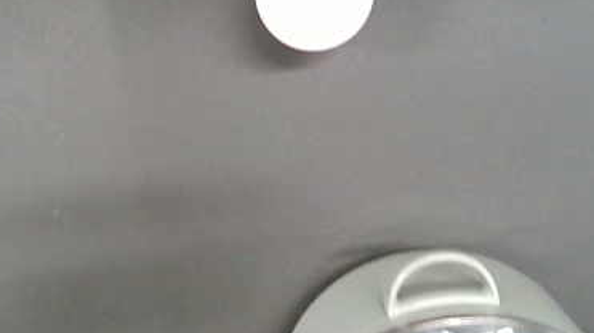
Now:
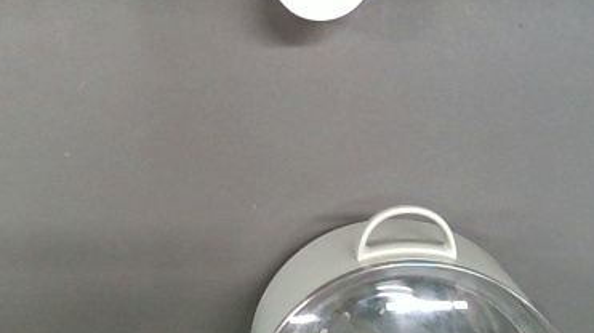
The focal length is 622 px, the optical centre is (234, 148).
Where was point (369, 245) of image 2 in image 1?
[399, 298]
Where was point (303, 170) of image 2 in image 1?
[316, 203]
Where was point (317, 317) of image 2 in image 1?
out of view
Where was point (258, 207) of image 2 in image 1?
[271, 248]
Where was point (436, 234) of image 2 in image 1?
[473, 276]
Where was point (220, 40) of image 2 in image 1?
[208, 71]
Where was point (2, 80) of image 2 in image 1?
out of view
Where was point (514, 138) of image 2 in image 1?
[547, 144]
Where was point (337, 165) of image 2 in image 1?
[353, 194]
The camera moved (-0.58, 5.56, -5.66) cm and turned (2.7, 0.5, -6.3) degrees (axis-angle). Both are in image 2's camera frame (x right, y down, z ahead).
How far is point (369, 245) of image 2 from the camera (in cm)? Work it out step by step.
In image 1: (399, 298)
Lens distortion: small
Without the rotation = (399, 298) rotated by (-2.7, -0.5, 6.3) degrees = (376, 346)
Parallax in y = 346 − 245 = 101 px
Pixels from centre = 346 − 148 = 198 px
Depth = (focal length × move down − pixels from centre × move ahead) ÷ parallax = (622 × 5.56 − 198 × (-5.66)) ÷ 101 = (3458.32 − (-1120.68)) ÷ 101 = 4579 ÷ 101 = 45.3 cm
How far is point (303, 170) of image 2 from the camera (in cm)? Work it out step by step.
In image 1: (316, 203)
Lens distortion: small
Without the rotation = (316, 203) rotated by (-2.7, -0.5, 6.3) degrees = (303, 241)
Parallax in y = 241 − 170 = 71 px
Pixels from centre = 241 − 148 = 93 px
Depth = (focal length × move down − pixels from centre × move ahead) ÷ parallax = (622 × 5.56 − 93 × (-5.66)) ÷ 71 = (3458.32 − (-526.38)) ÷ 71 = 3984.7 ÷ 71 = 56.1 cm
